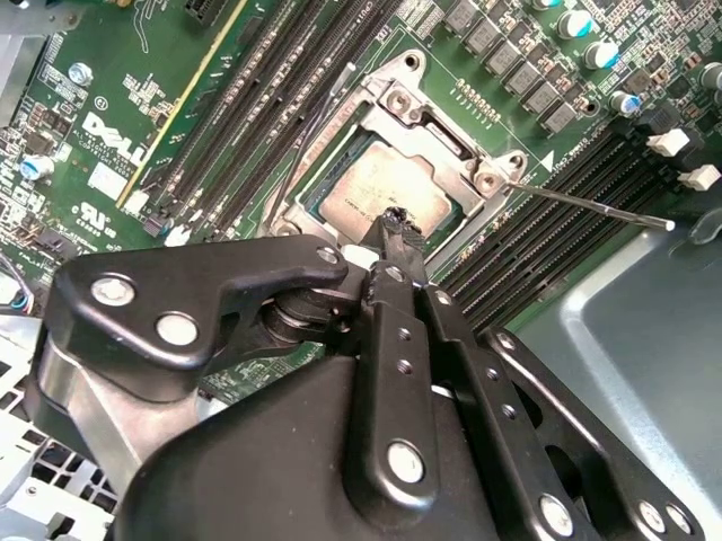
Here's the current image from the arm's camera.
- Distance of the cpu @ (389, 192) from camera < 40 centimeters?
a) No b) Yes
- b) Yes
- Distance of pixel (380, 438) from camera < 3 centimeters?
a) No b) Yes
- a) No
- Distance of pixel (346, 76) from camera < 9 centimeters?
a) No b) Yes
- a) No
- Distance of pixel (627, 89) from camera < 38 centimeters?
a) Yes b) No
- a) Yes
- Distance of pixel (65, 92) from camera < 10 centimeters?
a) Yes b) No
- b) No
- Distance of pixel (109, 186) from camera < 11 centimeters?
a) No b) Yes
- a) No
